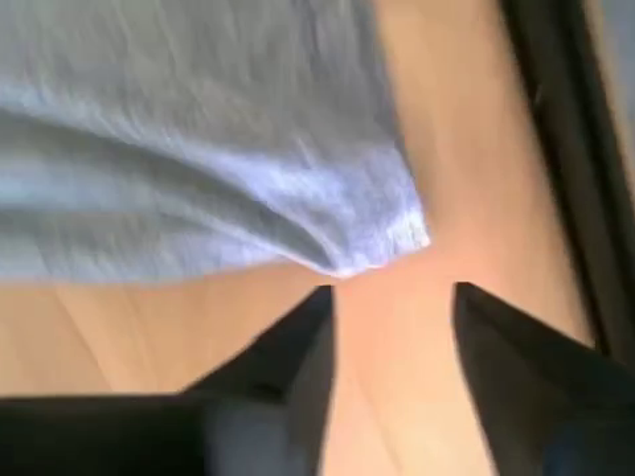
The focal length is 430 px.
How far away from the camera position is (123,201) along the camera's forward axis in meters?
0.164

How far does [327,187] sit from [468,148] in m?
0.056

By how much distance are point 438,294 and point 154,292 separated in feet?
0.371

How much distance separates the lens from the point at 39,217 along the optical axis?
0.543 ft

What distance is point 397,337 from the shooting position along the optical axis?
17.6 cm

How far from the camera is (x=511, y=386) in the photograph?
2.78 inches

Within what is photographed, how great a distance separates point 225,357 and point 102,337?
0.049m

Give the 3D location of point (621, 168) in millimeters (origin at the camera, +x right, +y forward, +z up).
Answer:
(112, 149, 26)

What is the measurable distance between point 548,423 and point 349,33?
13.8 centimetres

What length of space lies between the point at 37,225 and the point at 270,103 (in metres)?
0.098

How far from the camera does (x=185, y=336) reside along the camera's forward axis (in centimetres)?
17.6

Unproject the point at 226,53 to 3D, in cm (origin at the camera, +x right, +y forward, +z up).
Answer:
(-3.2, 15.4, 6.5)

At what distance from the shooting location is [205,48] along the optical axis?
153 millimetres

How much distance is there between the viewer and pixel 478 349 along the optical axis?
0.084m

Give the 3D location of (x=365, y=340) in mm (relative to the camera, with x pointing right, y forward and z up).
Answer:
(20, 176, -42)

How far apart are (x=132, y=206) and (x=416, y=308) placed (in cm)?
11.7

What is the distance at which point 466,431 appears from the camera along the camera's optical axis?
0.185 metres

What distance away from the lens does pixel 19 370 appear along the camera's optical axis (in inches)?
7.01
